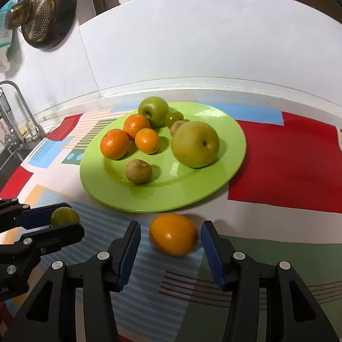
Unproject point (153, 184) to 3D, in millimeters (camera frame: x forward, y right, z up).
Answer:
(167, -18, -14)

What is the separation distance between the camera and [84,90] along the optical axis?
0.340 m

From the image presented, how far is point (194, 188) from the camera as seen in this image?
0.145m

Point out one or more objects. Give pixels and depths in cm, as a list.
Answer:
- green apple [154, 111]: 22.4 cm
- orange fruit [173, 234]: 10.4 cm
- green plate [231, 157]: 16.1 cm
- patterned cloth [286, 163]: 16.4 cm
- large pear [195, 144]: 14.7 cm

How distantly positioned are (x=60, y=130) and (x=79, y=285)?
419 millimetres

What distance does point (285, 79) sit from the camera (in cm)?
19.9

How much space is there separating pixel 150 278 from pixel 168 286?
0.017 metres

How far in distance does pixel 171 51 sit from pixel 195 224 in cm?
28.0

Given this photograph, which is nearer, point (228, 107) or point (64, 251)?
point (64, 251)

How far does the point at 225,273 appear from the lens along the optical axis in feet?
0.215

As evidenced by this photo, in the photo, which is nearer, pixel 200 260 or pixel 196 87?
pixel 200 260

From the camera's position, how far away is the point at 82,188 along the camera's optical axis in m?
0.191

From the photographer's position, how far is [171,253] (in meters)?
0.106

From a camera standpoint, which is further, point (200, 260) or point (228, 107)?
point (228, 107)

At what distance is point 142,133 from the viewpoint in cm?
19.5

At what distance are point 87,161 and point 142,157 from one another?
0.077 meters

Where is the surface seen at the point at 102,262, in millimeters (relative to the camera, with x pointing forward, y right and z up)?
(67, -35, -46)

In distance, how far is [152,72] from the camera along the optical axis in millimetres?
274
